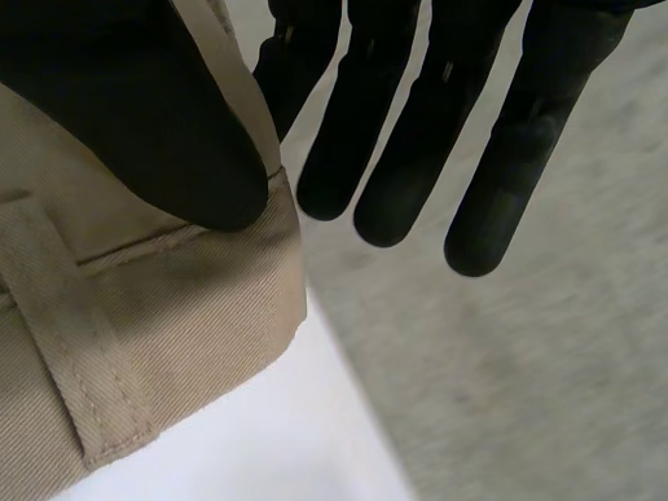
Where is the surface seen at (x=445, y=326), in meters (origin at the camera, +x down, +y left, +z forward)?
(0.089, -0.129, 0.595)

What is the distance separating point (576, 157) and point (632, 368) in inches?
9.22

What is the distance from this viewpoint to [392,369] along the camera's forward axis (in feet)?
2.005

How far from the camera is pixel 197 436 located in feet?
0.927

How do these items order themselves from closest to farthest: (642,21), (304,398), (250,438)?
1. (250,438)
2. (304,398)
3. (642,21)

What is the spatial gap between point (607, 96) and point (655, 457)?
38.9cm

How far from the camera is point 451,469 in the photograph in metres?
0.600

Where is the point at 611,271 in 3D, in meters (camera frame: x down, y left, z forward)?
(0.022, -0.297, 0.554)

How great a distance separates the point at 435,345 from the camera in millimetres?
599

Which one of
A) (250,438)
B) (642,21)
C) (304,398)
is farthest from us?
(642,21)

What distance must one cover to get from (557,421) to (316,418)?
0.296m

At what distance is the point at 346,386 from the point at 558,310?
0.249 m

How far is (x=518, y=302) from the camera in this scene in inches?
22.70

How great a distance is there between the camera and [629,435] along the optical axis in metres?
0.555

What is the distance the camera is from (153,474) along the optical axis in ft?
0.783

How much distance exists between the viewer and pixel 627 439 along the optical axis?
1.825 feet

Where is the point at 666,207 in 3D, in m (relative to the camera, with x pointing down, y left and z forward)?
(-0.044, -0.344, 0.540)

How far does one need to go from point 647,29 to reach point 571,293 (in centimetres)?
28.3

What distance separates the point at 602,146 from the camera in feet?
1.809

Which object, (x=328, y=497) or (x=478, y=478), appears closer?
(x=328, y=497)

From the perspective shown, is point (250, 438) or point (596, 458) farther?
point (596, 458)

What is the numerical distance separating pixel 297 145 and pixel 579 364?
409 millimetres

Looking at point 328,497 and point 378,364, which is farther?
point 378,364
